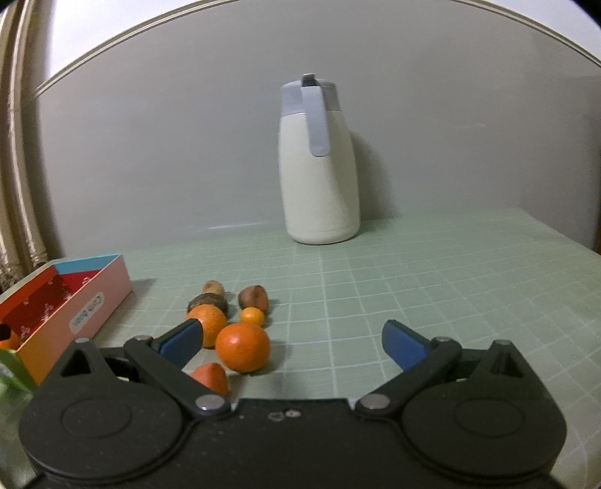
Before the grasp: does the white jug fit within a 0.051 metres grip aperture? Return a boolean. false
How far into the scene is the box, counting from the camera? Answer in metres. 0.232 metres
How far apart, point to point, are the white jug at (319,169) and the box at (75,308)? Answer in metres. 0.372 metres
